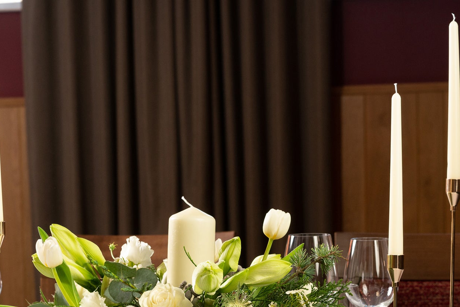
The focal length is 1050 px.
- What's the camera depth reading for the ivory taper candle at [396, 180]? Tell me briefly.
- I'd say 1.5 m.
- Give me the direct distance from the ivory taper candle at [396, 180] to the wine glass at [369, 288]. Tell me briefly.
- About 0.2 m apart.
